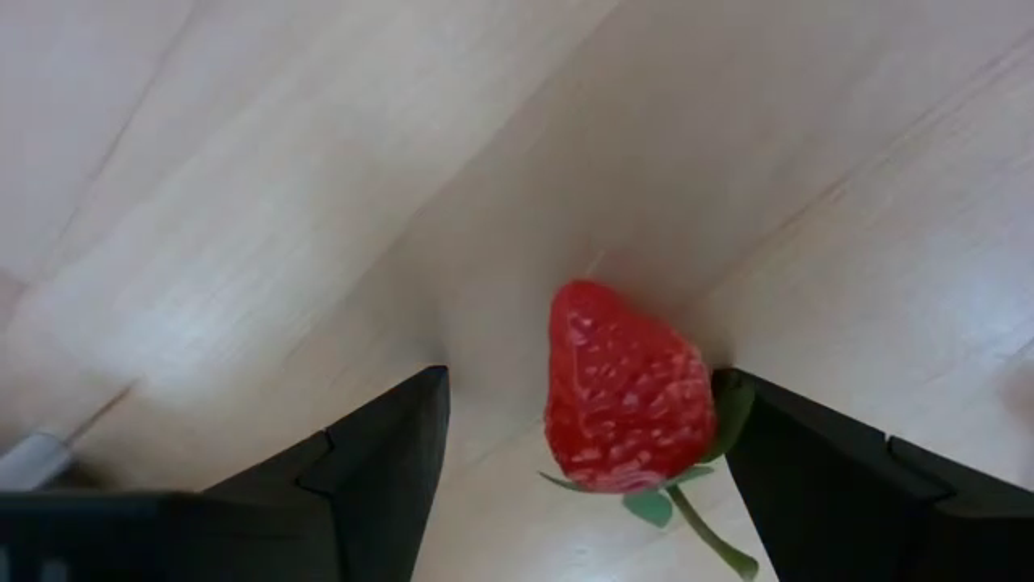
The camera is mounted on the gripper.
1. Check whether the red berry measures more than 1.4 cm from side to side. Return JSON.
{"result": true}
